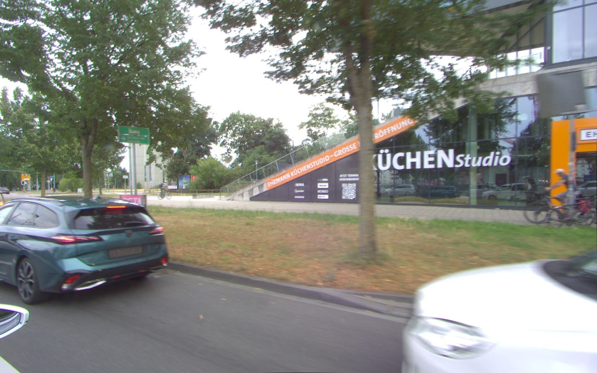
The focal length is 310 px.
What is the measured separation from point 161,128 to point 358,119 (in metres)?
8.09

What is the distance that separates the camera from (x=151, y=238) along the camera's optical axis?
485cm

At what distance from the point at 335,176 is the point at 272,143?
1501 inches

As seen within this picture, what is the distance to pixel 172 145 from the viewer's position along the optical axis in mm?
11298

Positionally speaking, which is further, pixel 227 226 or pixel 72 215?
pixel 227 226

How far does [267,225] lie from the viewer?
10564 mm

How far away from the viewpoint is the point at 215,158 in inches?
2153

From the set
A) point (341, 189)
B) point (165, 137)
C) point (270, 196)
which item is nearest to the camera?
point (165, 137)

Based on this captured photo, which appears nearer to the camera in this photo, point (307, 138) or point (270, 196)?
point (270, 196)

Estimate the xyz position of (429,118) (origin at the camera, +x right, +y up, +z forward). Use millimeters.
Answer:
(3411, 1851, 7958)

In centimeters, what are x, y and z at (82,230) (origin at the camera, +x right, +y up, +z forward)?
(-290, -49, 410)

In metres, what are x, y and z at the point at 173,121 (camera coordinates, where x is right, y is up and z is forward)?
(-4.23, 2.31, 10.34)

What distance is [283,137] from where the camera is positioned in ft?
190

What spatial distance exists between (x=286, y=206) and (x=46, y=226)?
15075mm

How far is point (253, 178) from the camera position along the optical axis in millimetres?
57039

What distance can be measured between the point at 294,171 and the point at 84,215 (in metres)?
18.6

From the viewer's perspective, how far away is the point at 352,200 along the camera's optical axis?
1993cm

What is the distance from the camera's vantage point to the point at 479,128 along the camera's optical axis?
24.8 metres

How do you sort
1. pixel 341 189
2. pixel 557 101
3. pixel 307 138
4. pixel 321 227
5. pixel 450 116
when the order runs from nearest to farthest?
pixel 557 101 < pixel 450 116 < pixel 321 227 < pixel 341 189 < pixel 307 138

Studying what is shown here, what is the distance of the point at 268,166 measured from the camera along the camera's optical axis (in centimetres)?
5491

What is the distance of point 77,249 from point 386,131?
17193 millimetres

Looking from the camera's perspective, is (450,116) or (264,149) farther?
(264,149)

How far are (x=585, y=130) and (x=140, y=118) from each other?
18.0m
